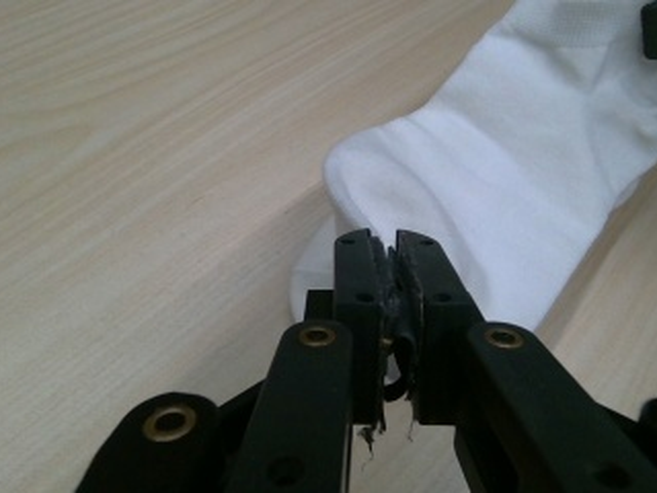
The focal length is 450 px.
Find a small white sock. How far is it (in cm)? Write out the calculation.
Location: (499, 173)
Endpoints: (409, 115), (588, 246)
Size in the image = sqrt((588 - 409)^2 + (246 - 115)^2) = 222 px
Real size: about 8.0 cm
Depth = focal length * real size / size in the image = 450 * 8.0 / 222 = 16.2 cm
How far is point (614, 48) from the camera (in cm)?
16.4
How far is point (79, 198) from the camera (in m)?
0.170
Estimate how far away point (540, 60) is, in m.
0.170
